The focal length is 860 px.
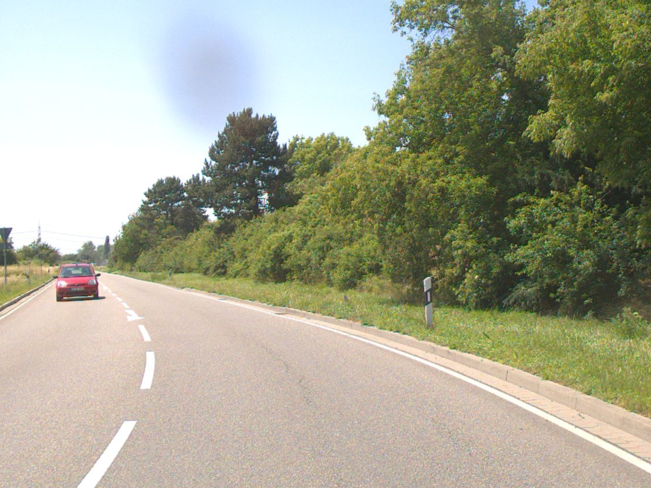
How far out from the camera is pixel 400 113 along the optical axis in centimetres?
2765

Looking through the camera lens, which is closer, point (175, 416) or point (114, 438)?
point (114, 438)

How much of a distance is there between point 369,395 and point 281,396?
996mm

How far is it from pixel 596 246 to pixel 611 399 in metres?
11.3

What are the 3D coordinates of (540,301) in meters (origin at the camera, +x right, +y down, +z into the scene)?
(5.24, 1.33, 20.63)

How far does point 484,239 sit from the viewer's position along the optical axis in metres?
23.5

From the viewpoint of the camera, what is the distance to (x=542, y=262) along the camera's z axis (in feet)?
66.7

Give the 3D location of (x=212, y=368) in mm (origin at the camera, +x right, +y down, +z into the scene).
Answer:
(-1590, 1662, 12087)

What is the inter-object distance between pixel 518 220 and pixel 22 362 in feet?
37.3

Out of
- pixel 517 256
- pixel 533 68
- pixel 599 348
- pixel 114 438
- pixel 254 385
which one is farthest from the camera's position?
pixel 517 256

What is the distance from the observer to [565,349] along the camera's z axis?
1176 cm

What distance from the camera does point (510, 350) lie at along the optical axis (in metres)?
11.9

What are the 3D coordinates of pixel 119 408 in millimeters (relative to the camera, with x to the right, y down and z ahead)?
(-2134, 1631, 8970)

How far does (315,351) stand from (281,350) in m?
0.60

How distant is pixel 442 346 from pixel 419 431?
5.88 m

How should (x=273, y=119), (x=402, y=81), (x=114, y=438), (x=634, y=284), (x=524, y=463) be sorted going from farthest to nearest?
(x=273, y=119) > (x=402, y=81) > (x=634, y=284) > (x=114, y=438) > (x=524, y=463)

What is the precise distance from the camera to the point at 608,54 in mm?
14581

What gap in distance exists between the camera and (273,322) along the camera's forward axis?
20.9 metres

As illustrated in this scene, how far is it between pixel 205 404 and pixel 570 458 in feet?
13.3

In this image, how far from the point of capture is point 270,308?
26124 mm

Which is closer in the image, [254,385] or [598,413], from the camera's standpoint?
[598,413]

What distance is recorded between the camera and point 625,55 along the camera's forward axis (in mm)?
13649
